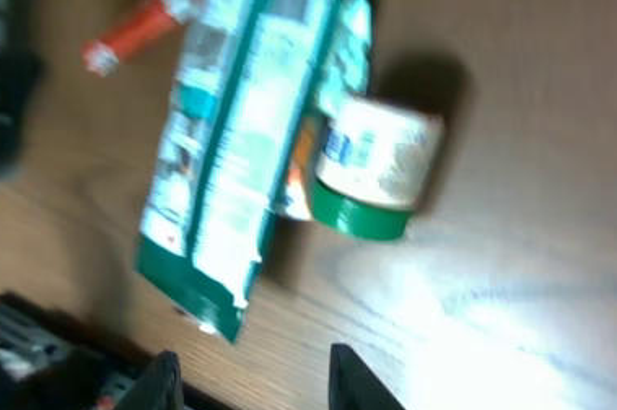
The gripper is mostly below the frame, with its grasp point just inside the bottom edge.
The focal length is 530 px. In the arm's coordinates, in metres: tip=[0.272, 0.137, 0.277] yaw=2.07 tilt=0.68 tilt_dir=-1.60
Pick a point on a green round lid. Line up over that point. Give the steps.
Green round lid: pixel (370, 223)
Where the gripper would land: (510, 217)
Offset right in the image ≈ -0.067 m
Offset up in the image ≈ -0.002 m
Image right, in the arm's axes = (cos(yaw), sin(yaw)) = (cos(2.07), sin(2.07)) = (-0.479, 0.878)
Image up, in the arm's axes = (-sin(yaw), cos(yaw)) = (-0.878, -0.479)
Move = offset right × image right + offset up × image up = -0.067 × (-0.479, 0.878) + (-0.002) × (-0.878, -0.479) = (0.034, -0.058) m
Target = tip + move = (0.272, 0.137) + (0.034, -0.058) = (0.306, 0.079) m
Distance to move = √(0.034² + (-0.058)²) = 0.067 m
Lined up already (within 0.02 m)? 0.067 ≥ 0.02, so no
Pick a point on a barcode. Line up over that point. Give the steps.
Barcode: pixel (210, 38)
Where the gripper would land: (510, 217)
Offset right in the image ≈ -0.208 m
Offset up in the image ≈ 0.125 m
Image right, in the arm's axes = (cos(yaw), sin(yaw)) = (cos(2.07), sin(2.07)) = (-0.479, 0.878)
Image up, in the arm's axes = (-sin(yaw), cos(yaw)) = (-0.878, -0.479)
Move = offset right × image right + offset up × image up = -0.208 × (-0.479, 0.878) + 0.125 × (-0.878, -0.479) = (-0.010, -0.242) m
Target = tip + move = (0.272, 0.137) + (-0.010, -0.242) = (0.262, -0.105) m
Distance to move = √((-0.010)² + (-0.242)²) = 0.242 m
Lined up already (within 0.02 m)? 0.242 ≥ 0.02, so no
